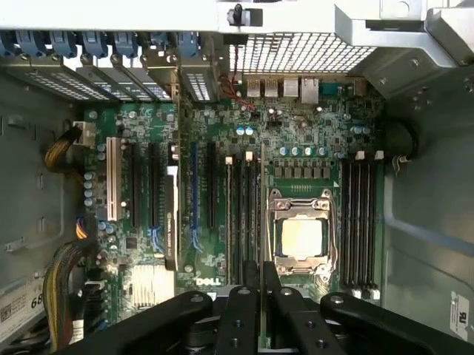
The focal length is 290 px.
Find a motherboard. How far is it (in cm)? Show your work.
Position in the image: (200, 188)
Edges: (84, 214), (382, 189)
Apparent size = √((382 − 84)² + (214 − 189)²) = 299 px
True size ≈ 32.2 cm
Distance from the camera = focal length × true size ÷ apparent size = 290 × 32.2 ÷ 299 = 31.2 cm
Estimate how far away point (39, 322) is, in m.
0.252
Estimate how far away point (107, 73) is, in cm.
21.6
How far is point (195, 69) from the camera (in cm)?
20.6
